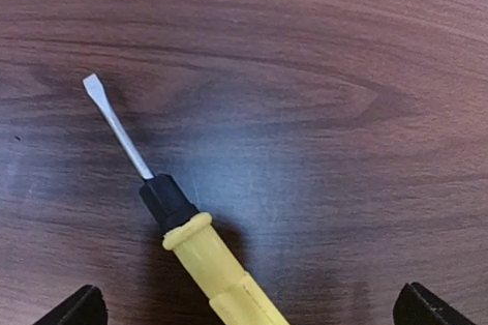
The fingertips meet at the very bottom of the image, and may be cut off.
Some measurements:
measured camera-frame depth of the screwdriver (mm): 102
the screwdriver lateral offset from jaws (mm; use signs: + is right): -4
